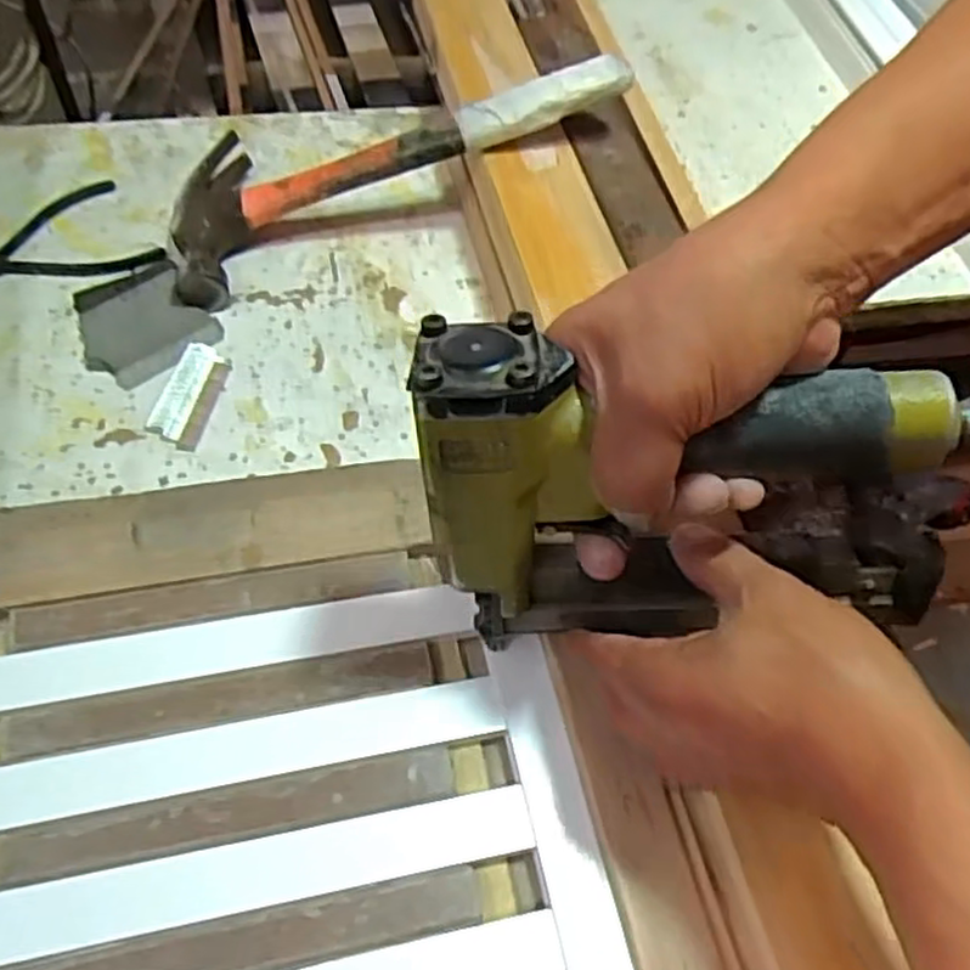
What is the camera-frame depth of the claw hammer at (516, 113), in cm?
54.7
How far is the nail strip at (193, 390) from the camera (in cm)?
48.9
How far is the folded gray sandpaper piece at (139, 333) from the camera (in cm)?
51.6
